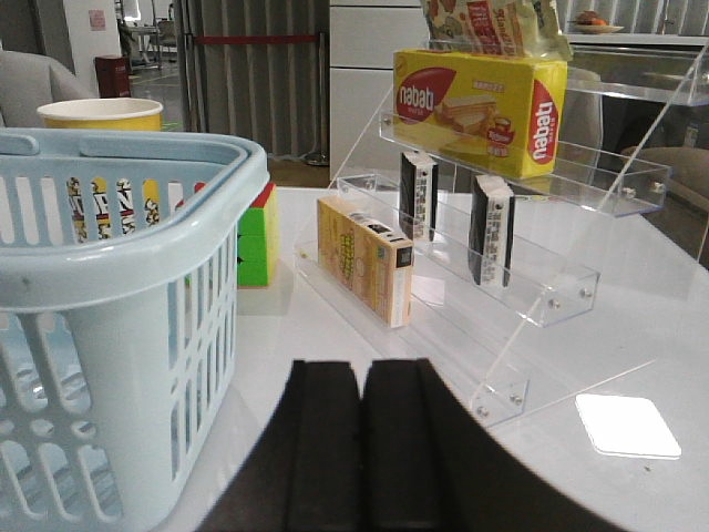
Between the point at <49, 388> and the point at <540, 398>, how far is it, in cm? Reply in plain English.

The straight-line distance between the point at <540, 398> and the point at <49, 388> is 33.5 cm.

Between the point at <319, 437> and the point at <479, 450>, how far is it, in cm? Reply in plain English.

The straight-line distance between the point at <479, 450> and the point at <319, 437> is 2.5 cm.

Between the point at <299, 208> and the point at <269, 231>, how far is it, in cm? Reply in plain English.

The straight-line distance between the point at <269, 231> and the point at <299, 208> is 23.2 cm.

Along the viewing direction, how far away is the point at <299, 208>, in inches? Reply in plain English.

The point at <299, 208> appears at a camera distance of 32.0 in.

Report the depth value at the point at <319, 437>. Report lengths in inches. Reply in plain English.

In this image, the depth of the point at <319, 437> is roughly 3.5 in.

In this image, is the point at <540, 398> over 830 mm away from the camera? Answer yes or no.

no

